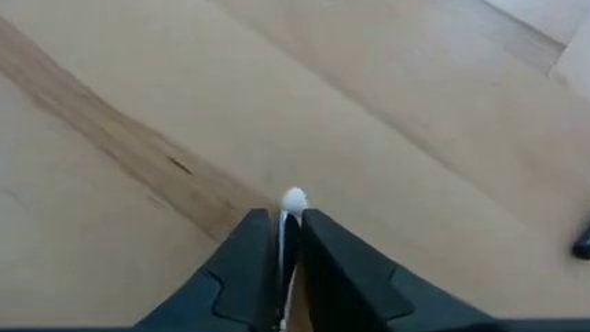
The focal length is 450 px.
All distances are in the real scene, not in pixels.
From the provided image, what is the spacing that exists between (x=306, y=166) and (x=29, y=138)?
0.240 ft

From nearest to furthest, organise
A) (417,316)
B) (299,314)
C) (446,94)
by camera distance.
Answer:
(417,316) < (299,314) < (446,94)

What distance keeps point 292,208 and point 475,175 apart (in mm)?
49

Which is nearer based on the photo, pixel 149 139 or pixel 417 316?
pixel 417 316

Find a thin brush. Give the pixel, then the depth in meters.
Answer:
(292,204), 0.113 meters

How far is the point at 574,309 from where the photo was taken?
0.374 feet

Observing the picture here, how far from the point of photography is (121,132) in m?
0.12

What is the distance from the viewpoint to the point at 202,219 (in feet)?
0.36

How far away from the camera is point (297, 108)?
123mm

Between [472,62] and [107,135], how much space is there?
10.4cm

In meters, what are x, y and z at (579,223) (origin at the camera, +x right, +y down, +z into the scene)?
(0.072, 0.015, 0.121)

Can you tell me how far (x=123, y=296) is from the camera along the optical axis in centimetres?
10.2

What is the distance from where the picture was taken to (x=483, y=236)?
0.12 m

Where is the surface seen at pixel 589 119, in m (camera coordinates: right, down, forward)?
(0.081, -0.013, 0.132)

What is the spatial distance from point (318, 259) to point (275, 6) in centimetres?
7.9

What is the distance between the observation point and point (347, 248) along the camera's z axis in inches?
3.31

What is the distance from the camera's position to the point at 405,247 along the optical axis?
0.374 ft

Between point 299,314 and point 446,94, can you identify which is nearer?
point 299,314
